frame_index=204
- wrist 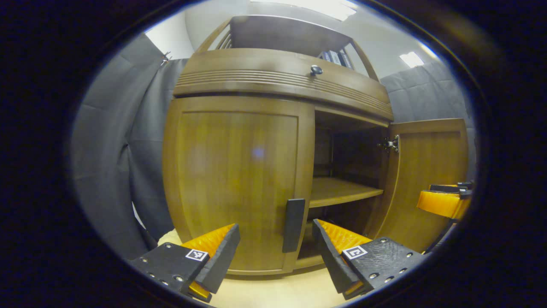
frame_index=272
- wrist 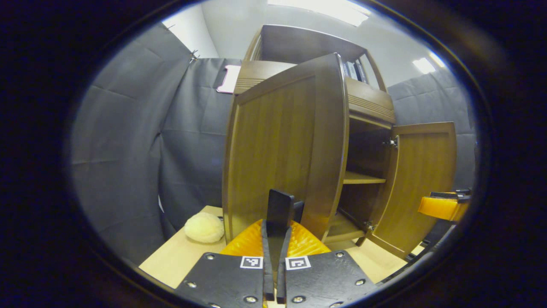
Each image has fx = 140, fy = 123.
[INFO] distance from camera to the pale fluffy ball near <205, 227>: 44.5 centimetres.
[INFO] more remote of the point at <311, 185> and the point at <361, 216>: The point at <361, 216>.
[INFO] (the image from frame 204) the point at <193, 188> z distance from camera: 20.9 centimetres.
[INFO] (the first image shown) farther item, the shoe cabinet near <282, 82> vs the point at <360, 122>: The point at <360, 122>.
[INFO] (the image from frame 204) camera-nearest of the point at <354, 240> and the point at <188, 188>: The point at <354, 240>.
